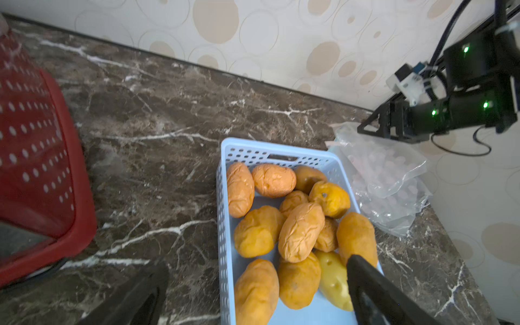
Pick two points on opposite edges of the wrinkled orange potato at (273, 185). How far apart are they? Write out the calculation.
Real size ≈ 5.7 cm
Endpoints: (273, 164), (273, 197)
Apparent size = 197 − 164 = 33 px
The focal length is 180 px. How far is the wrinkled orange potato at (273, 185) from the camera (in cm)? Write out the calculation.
Depth = focal length × real size ÷ apparent size = 180 × 5.7 ÷ 33 = 31.1 cm
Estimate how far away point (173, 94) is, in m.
0.390
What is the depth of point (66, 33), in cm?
35.2
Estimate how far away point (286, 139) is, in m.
0.471
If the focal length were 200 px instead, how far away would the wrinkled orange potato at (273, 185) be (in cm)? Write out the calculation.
Depth = focal length × real size ÷ apparent size = 200 × 5.7 ÷ 33 = 34.5 cm
